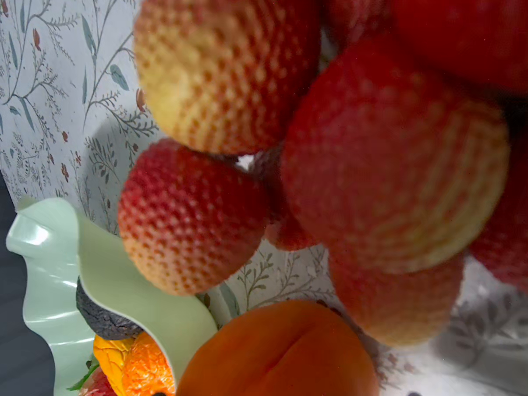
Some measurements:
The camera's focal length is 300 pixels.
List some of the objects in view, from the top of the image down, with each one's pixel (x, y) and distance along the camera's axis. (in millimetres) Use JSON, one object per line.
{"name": "red fruit", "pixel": [188, 220], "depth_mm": 63}
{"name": "red fruit", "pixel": [402, 310], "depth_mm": 71}
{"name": "dark avocado", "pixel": [109, 325], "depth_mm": 171}

